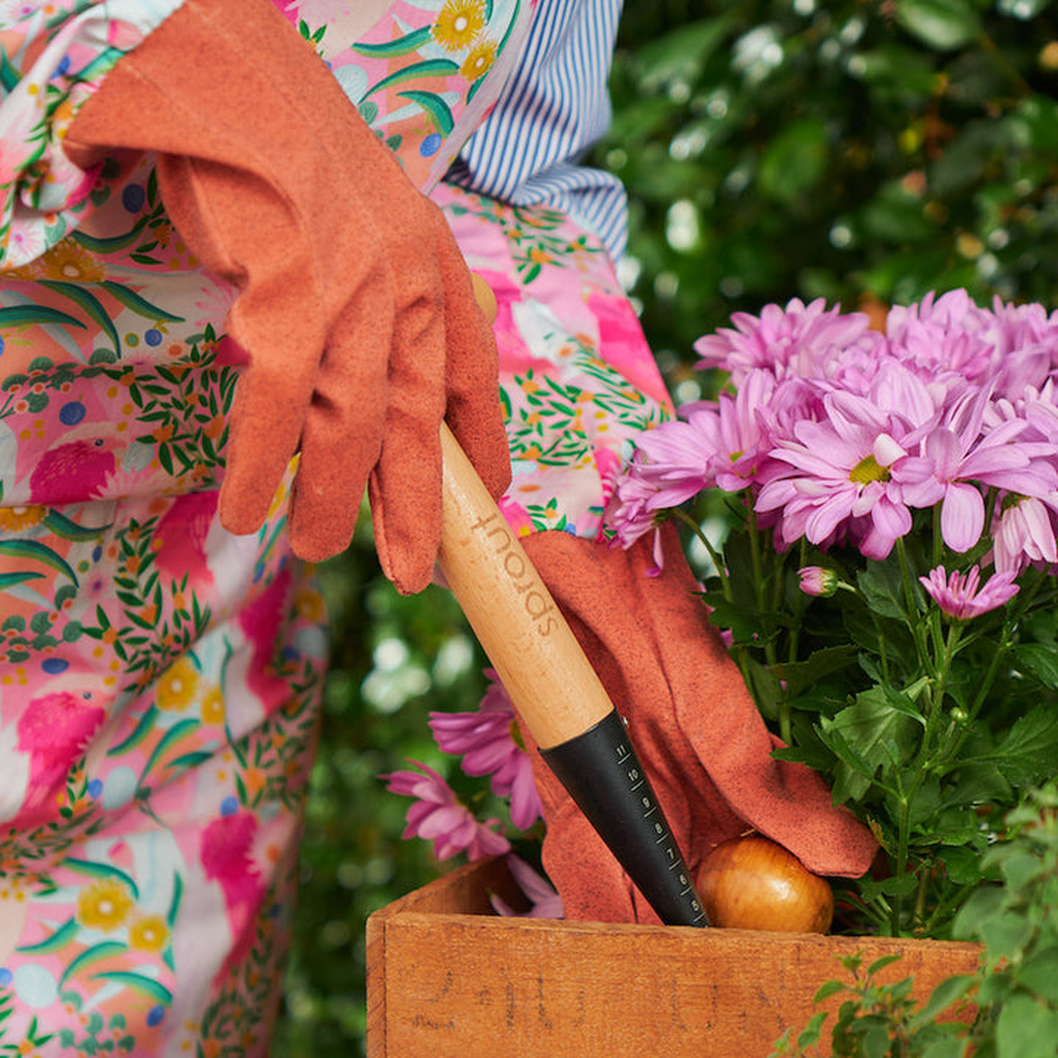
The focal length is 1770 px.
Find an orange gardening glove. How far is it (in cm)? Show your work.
Pixel: (673, 729)
Edge pixels: (570, 535), (817, 873)
Size in the image = sqrt((817 - 570)^2 + (873 - 535)^2) = 419 px
Physical size ≈ 15.2 cm
Distance = focal length * physical size / size in the image = 1770 * 15.2 / 419 = 64.2 cm
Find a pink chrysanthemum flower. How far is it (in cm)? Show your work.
Pixel: (850, 466)
Edge pixels: (788, 544), (914, 378)
Size in the image = sqrt((914 - 788)^2 + (544 - 378)^2) = 208 px
Physical size ≈ 6.9 cm
Distance = focal length * physical size / size in the image = 1770 * 6.9 / 208 = 58.7 cm
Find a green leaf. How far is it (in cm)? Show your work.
Pixel: (872, 731)
Edge pixels: (839, 756), (908, 703)
Size in the image = sqrt((908 - 839)^2 + (756 - 703)^2) = 87 px
Physical size ≈ 2.8 cm
Distance = focal length * physical size / size in the image = 1770 * 2.8 / 87 = 57.0 cm
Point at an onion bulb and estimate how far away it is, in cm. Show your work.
Pixel: (763, 888)
Edge pixels: (700, 869), (832, 911)
Size in the image = sqrt((832 - 700)^2 + (911 - 869)^2) = 139 px
Physical size ≈ 4.8 cm
Distance = focal length * physical size / size in the image = 1770 * 4.8 / 139 = 61.1 cm
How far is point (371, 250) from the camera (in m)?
0.54
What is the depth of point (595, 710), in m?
0.58
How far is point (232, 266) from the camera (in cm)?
51.3
